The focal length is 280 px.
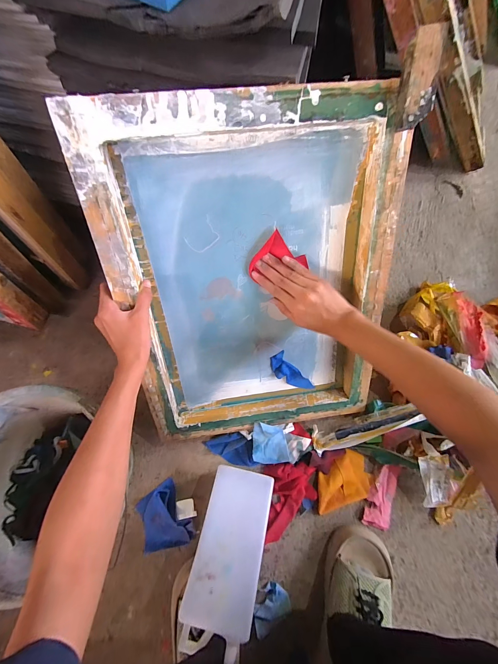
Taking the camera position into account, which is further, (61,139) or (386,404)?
(386,404)

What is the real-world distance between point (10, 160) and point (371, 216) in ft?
1.665

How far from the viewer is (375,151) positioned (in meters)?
0.335

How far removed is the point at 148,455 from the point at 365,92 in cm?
61.2

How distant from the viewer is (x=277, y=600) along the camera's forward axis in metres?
0.455

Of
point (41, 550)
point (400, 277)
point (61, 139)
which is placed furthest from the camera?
point (400, 277)

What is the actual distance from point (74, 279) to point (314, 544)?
0.671 metres

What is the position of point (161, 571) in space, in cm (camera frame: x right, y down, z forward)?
(-14.6, 39.9, 46.6)

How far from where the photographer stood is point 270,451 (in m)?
0.500

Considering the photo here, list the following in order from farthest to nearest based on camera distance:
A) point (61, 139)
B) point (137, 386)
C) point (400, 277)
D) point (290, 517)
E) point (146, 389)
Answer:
point (400, 277)
point (290, 517)
point (146, 389)
point (137, 386)
point (61, 139)

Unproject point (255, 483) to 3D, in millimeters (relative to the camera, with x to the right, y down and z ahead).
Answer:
(10, 246, 454)

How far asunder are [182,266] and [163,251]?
0.102ft

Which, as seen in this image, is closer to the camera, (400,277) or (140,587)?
(140,587)

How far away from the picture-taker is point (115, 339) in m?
0.353

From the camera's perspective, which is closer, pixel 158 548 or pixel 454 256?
pixel 158 548

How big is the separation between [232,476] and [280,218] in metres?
0.400

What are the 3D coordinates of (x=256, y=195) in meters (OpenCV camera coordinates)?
(0.009, -0.175, 0.360)

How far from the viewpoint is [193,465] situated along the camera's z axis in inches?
20.10

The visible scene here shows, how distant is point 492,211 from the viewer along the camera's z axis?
26.87 inches

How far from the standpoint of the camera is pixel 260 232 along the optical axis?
1.256 feet

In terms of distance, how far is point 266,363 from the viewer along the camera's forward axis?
0.485 m

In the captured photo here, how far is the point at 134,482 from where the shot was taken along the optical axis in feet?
1.637

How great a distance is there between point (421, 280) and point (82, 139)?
0.662m
